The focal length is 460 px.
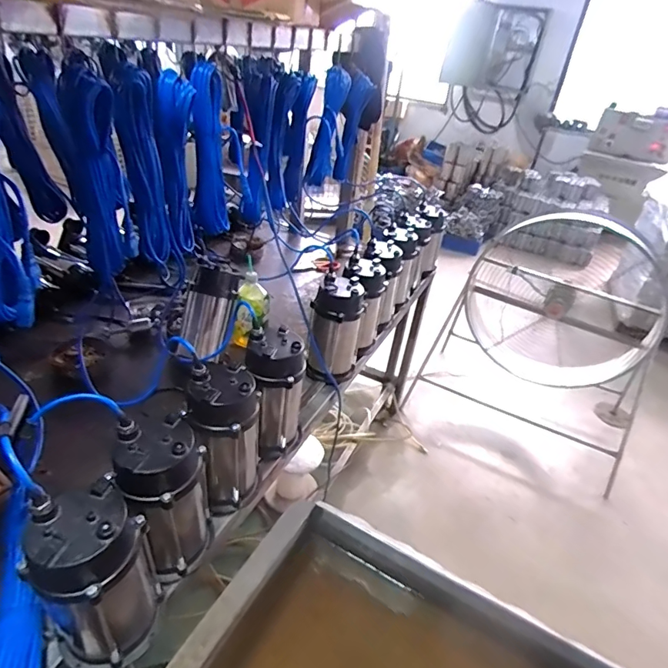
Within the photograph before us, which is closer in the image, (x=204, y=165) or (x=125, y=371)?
(x=204, y=165)

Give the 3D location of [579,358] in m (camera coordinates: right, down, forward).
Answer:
(1.106, 0.109, 2.088)

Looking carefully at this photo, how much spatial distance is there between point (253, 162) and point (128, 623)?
0.98 m

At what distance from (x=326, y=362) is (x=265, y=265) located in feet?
2.45

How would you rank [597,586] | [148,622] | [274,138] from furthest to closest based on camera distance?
[597,586] > [274,138] > [148,622]

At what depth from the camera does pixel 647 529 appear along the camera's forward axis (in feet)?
6.03

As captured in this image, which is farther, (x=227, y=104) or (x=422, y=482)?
(x=422, y=482)

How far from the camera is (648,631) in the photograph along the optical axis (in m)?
1.53

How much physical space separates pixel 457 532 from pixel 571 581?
41.9cm

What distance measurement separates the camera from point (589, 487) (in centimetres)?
200.7

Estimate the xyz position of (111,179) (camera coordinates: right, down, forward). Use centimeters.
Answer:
(-38.8, -26.9, 80.6)

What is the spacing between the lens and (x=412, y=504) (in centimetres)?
188.6

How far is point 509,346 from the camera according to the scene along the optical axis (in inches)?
86.12

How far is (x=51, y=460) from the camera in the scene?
35.79 inches

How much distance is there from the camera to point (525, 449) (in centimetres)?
217.2

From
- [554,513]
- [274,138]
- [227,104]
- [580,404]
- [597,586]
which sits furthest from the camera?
[580,404]

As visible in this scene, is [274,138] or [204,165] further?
[274,138]

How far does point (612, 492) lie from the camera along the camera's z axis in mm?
1974

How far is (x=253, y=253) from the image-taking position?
178.2 centimetres

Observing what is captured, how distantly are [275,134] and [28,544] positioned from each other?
3.250ft

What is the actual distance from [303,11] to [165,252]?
0.69m

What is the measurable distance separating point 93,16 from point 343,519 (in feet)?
3.09

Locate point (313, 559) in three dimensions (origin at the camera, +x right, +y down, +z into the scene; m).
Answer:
(-0.040, 0.444, 0.909)
